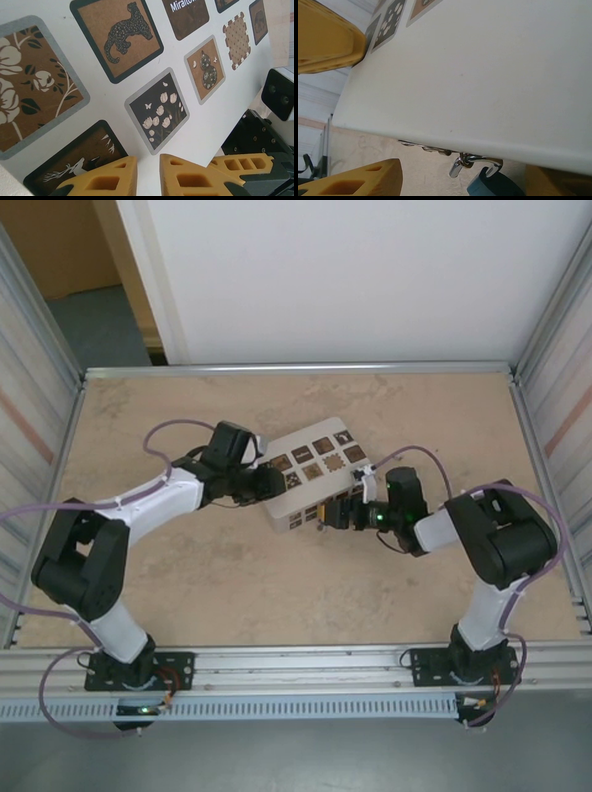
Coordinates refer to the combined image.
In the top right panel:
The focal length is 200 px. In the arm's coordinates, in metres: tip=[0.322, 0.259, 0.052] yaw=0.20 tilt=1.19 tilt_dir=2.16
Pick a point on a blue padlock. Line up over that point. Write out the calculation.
Blue padlock: at (496, 191)
Spot straight below the gripper: (490, 174)
Error right in the image ~ 0.000 m
Error up in the image ~ -0.008 m
Image right, in the arm's axes = (cos(yaw), sin(yaw)) = (cos(0.20), sin(0.20)) = (0.980, 0.199)
Image up, in the arm's axes = (-sin(yaw), cos(yaw)) = (-0.199, 0.980)
Move = error right * image right + error up * image up = 0.000 * (0.980, 0.199) + (-0.008) * (-0.199, 0.980) = (0.002, -0.008) m
New position = tip + move = (0.322, 0.259) + (0.002, -0.008) = (0.324, 0.251) m
Length of the move = sqrt(0.002**2 + (-0.008)**2) = 0.008 m
Lined up already (within 0.02 m)? 0.008 < 0.02, so yes
